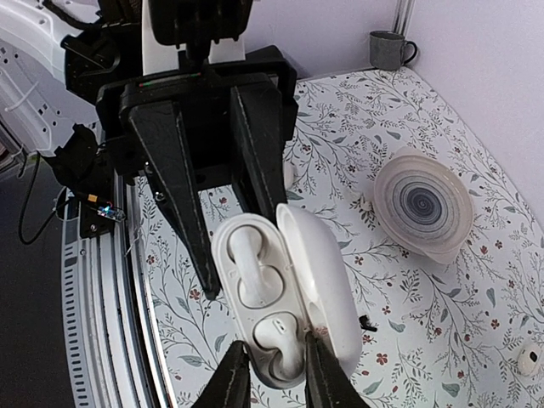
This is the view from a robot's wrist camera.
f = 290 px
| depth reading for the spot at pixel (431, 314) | 0.352 m |
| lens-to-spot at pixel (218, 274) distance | 0.095 m |
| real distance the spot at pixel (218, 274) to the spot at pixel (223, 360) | 0.029 m |
